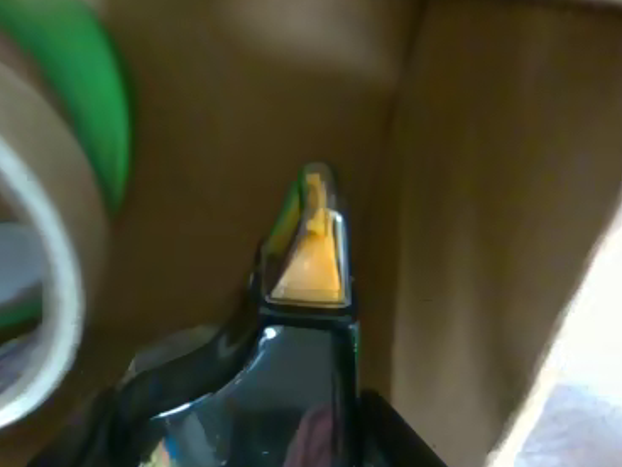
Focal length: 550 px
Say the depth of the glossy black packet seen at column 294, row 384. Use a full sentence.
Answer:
Looking through the camera, the glossy black packet seen at column 294, row 384 is about 3 in away.
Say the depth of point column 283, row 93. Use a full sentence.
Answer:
Looking through the camera, point column 283, row 93 is about 6 in away.
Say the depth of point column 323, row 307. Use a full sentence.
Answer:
Looking through the camera, point column 323, row 307 is about 3 in away.
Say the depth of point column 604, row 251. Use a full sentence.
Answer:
Looking through the camera, point column 604, row 251 is about 3 in away.
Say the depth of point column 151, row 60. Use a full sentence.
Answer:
Looking through the camera, point column 151, row 60 is about 6 in away.
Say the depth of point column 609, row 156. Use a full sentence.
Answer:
Looking through the camera, point column 609, row 156 is about 3 in away.
